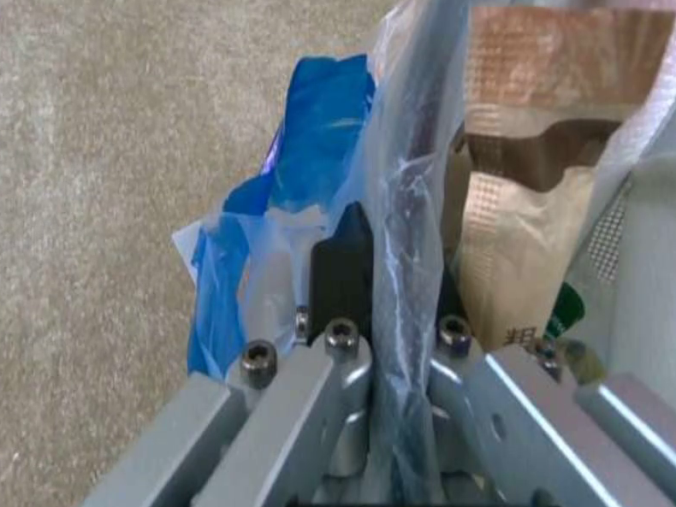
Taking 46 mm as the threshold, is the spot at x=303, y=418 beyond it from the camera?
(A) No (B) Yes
(B)
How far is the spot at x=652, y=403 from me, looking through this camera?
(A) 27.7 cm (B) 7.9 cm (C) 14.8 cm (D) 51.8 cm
(B)
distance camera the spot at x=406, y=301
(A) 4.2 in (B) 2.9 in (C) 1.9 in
(A)
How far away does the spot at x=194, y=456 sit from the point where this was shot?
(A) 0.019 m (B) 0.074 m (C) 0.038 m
(B)
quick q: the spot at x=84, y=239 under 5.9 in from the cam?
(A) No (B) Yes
(A)
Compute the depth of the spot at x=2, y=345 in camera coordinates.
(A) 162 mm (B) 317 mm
(B)
